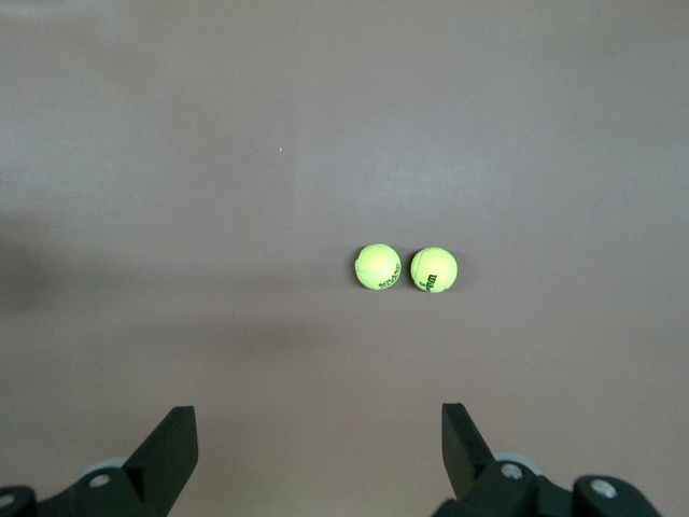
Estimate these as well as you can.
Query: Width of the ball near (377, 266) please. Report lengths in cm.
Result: 6.4 centimeters.
